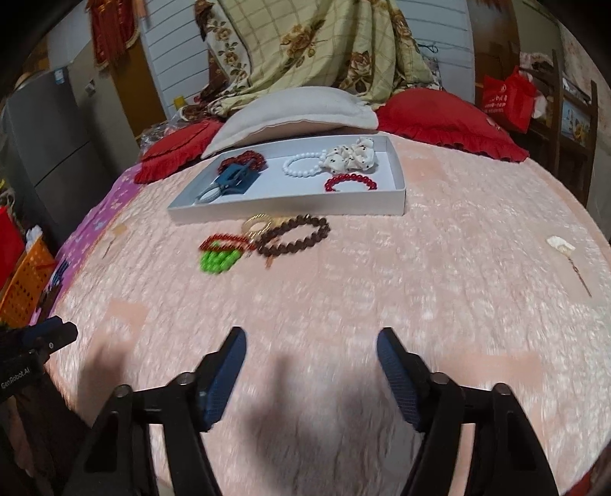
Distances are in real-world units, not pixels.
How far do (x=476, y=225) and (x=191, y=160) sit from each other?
0.609 meters

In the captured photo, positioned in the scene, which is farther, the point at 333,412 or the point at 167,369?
the point at 167,369

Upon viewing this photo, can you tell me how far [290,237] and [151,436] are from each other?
0.242 m

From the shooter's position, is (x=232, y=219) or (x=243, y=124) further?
(x=243, y=124)

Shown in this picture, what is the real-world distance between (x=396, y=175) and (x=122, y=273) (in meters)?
0.422

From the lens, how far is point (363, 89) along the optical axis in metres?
0.778

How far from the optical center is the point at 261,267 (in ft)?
0.755

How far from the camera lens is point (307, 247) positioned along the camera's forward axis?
9.35 inches

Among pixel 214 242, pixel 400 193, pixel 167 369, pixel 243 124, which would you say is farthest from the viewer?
pixel 243 124

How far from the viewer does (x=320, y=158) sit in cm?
32.4

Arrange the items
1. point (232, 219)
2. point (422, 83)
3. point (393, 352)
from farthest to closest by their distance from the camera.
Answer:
point (422, 83)
point (232, 219)
point (393, 352)

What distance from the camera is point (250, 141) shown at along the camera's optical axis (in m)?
0.487

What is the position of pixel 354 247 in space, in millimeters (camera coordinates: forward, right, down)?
(227, 46, -23)

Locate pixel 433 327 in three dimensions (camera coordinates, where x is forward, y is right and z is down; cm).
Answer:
(15.7, 9.5, 4.3)

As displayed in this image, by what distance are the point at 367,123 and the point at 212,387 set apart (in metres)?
0.500

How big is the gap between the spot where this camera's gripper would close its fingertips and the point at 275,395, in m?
0.058

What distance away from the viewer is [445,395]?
6.0 centimetres

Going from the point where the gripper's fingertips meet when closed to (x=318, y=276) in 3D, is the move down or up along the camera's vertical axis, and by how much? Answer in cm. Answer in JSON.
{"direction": "up", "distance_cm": 3.1}

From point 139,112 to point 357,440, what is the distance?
1.780m

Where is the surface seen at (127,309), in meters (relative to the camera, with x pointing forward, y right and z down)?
(0.225, -0.221, 0.047)

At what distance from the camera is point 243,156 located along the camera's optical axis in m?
0.388

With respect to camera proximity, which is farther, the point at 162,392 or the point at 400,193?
the point at 400,193

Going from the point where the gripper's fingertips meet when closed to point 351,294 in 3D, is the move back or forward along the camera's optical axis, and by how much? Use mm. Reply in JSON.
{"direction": "forward", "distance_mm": 62}

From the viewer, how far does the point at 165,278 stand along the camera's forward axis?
247 millimetres

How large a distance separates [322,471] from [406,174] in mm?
361

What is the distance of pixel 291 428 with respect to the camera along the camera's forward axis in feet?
0.424

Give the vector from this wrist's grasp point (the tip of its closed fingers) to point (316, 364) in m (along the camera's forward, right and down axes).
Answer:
(0.028, 0.005, 0.029)
